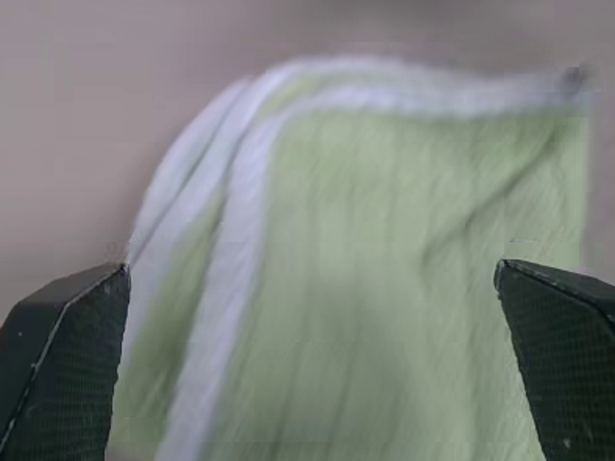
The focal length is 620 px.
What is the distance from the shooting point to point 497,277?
11.3cm

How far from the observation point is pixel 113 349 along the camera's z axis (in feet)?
0.304

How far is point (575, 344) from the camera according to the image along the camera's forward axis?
0.083 meters

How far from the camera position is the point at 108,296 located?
0.090 meters

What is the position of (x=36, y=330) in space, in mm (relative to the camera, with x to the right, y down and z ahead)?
(-31, 12, 69)

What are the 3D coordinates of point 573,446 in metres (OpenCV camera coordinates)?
(0.035, 0.028, 0.084)

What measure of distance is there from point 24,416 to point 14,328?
0.044ft

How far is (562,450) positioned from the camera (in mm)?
87

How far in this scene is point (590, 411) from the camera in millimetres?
79

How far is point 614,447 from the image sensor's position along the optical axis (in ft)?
0.243

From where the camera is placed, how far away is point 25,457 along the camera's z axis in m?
0.060

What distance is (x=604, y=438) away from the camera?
0.250 feet

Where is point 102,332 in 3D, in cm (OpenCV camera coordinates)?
(-3.0, 1.5, 8.7)
